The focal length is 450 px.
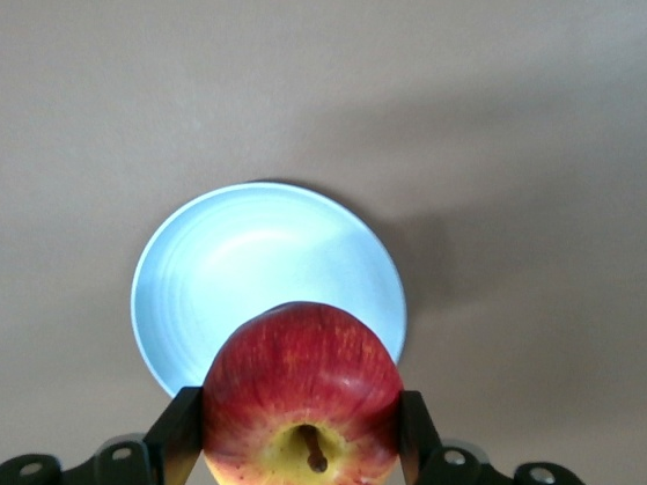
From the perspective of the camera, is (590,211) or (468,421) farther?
(468,421)

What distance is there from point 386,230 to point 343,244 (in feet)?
0.11

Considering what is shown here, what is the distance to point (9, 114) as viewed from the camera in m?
0.32

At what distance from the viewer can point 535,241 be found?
329 mm

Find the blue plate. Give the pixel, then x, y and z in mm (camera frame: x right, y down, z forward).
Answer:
(233, 272), at (-68, 23, 339)

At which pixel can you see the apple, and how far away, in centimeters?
(302,408), 13.4 centimeters

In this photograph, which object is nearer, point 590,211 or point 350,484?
point 350,484

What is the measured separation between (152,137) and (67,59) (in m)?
0.07

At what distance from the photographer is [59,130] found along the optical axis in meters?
0.33

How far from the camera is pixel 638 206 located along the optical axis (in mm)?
320

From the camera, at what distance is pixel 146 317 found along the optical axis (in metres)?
0.34

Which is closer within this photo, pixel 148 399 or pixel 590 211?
pixel 590 211

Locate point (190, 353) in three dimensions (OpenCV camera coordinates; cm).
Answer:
(-10.5, 8.8, 35.3)

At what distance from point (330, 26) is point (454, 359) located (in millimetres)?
264

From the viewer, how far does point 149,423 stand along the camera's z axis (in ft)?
1.26

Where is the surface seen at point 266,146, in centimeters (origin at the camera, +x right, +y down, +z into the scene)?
(-4.0, -6.8, 32.2)

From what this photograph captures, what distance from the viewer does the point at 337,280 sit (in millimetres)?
335

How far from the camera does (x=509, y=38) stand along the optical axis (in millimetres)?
297

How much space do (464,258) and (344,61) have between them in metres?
0.17
